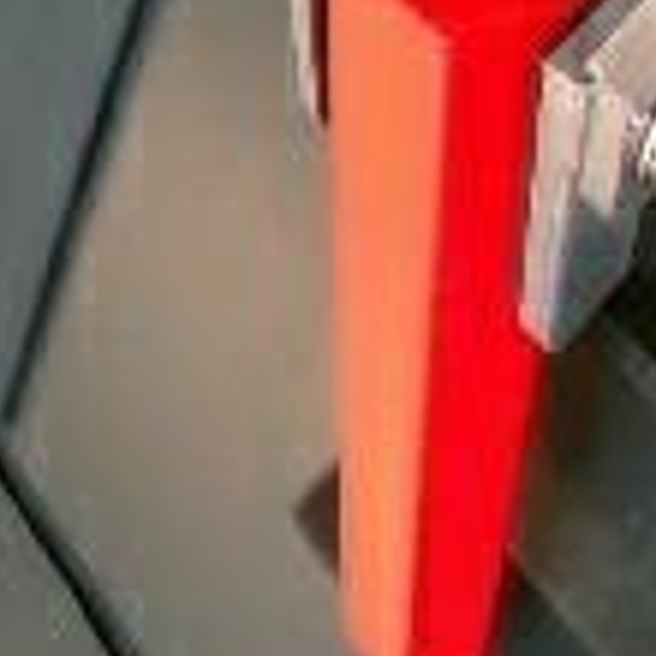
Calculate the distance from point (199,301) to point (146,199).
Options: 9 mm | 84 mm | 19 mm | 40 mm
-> 40 mm
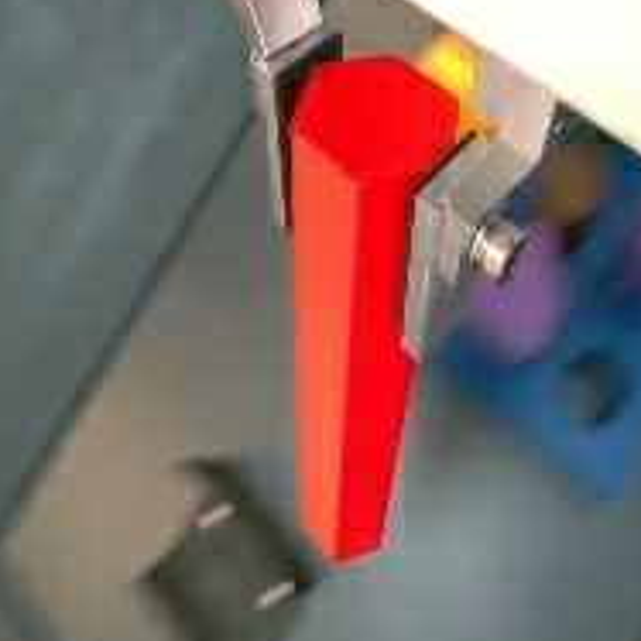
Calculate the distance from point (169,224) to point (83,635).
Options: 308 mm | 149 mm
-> 308 mm
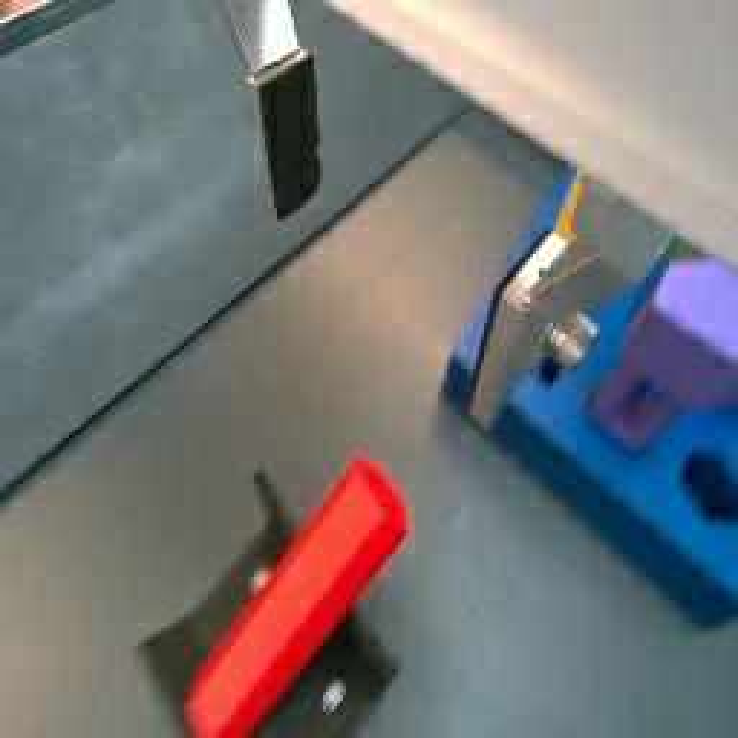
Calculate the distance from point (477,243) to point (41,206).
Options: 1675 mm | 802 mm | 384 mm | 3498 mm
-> 384 mm
